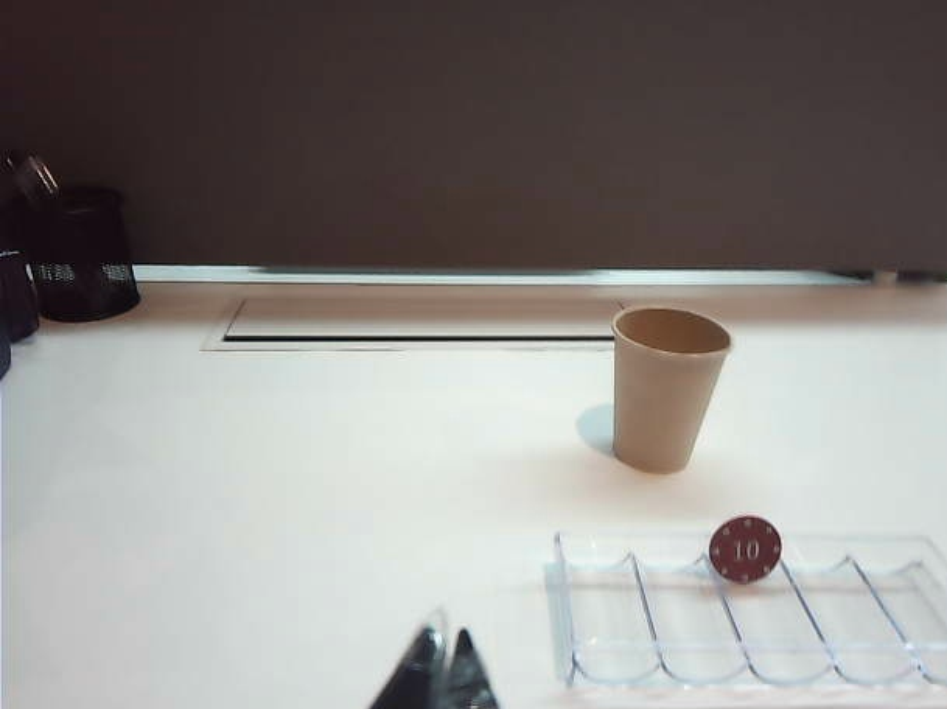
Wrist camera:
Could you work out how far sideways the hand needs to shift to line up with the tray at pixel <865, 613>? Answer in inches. right: 7.4
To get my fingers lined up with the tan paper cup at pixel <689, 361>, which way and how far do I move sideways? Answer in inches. right: 4.4
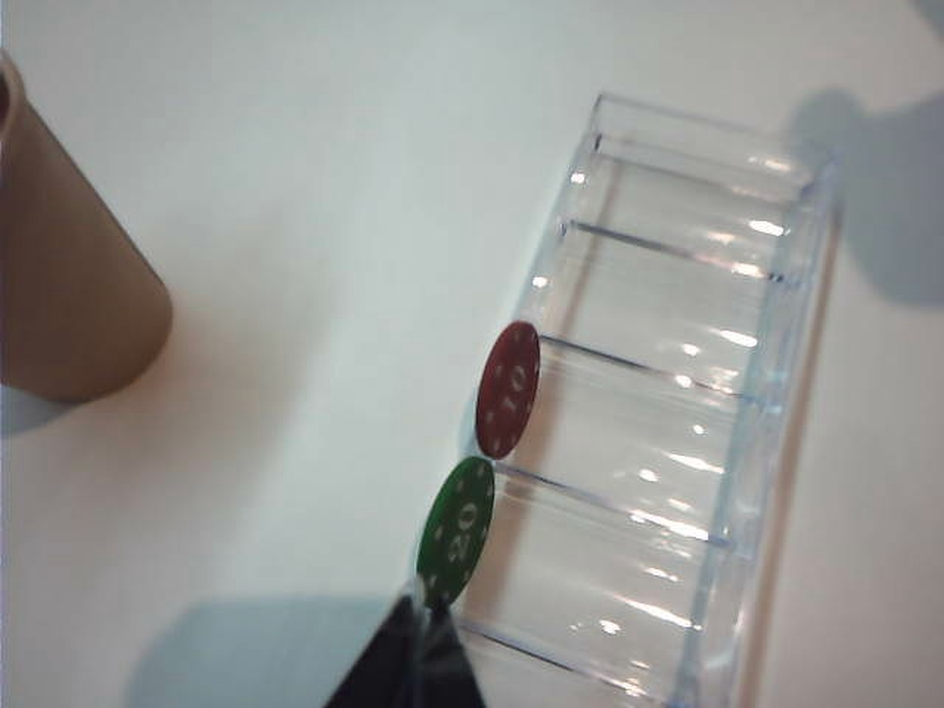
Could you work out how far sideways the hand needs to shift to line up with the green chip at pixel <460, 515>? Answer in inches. right: 0.1
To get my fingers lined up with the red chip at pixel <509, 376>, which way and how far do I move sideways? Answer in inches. right: 0.6
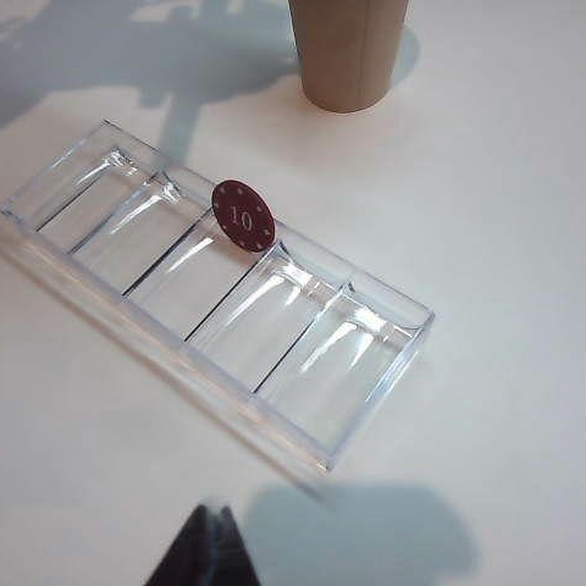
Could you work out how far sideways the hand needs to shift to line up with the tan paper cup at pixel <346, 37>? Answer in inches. right: 1.8
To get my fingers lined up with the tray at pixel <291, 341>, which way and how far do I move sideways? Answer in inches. right: 0.7
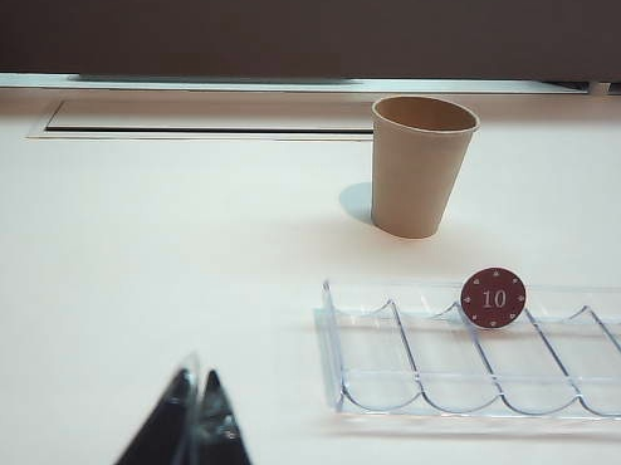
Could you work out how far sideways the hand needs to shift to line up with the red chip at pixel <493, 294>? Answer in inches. right: 6.0
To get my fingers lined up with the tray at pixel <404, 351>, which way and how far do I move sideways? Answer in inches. right: 3.7
